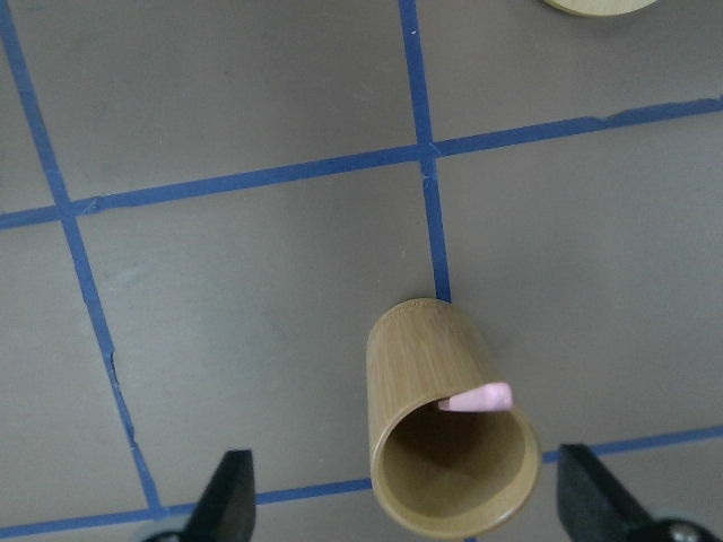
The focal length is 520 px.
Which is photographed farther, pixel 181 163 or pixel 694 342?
pixel 694 342

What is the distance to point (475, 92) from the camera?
313 millimetres

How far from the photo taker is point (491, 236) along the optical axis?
337 mm

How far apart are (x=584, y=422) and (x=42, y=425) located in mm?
385

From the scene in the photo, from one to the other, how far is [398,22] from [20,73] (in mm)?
224

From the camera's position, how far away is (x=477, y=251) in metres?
0.34

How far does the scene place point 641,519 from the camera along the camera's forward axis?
4.35 inches

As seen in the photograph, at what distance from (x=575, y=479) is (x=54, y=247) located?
1.084 ft

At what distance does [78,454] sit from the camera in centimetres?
37.7

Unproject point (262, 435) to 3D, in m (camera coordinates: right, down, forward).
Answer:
(-0.071, 0.116, 0.374)

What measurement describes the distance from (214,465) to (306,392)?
0.09 metres

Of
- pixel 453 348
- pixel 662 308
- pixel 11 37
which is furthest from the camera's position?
pixel 662 308

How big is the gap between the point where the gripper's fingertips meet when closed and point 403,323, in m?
0.15

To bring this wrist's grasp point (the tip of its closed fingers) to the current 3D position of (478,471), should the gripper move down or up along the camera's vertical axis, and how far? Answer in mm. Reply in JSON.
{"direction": "down", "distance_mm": 47}

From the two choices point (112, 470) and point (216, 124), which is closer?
point (216, 124)

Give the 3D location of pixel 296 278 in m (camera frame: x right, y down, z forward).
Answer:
(-0.043, 0.003, 0.343)

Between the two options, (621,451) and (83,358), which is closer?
(83,358)

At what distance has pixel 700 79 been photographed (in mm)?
312

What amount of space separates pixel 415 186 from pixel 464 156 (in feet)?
0.12

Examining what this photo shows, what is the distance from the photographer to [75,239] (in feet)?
1.10

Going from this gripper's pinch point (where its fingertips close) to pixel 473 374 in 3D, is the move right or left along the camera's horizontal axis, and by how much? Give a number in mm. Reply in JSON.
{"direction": "right", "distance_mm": 40}

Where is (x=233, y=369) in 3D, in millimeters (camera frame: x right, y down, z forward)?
(-89, 66, 360)

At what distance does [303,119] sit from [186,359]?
0.18 metres

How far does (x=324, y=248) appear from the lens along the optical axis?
1.109 feet

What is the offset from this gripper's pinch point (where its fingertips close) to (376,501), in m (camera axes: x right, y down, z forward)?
(-0.002, 0.113, 0.230)

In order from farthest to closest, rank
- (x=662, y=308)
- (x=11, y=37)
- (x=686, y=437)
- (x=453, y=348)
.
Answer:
(x=686, y=437) > (x=662, y=308) > (x=11, y=37) > (x=453, y=348)

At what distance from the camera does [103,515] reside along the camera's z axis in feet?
1.28
